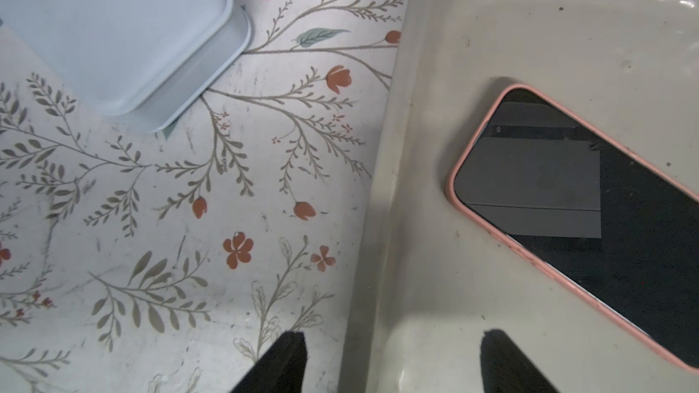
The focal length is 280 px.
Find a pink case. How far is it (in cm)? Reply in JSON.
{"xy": [606, 230], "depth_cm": 13.5}
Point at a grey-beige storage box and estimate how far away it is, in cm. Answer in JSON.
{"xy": [554, 19], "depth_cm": 16.1}
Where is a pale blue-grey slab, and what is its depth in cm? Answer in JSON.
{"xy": [108, 19], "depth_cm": 13.9}
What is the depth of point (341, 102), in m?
0.164
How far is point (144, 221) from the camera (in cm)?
15.3
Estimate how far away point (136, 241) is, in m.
0.152
